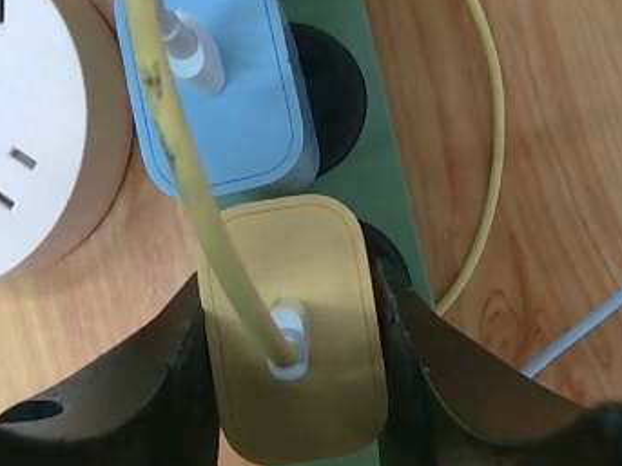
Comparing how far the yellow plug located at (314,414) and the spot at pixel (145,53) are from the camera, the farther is the yellow plug located at (314,414).
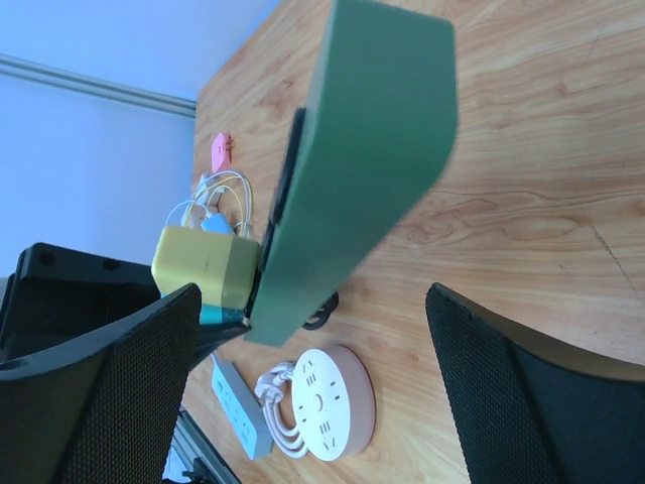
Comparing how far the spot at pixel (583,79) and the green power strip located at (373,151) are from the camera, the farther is the spot at pixel (583,79).
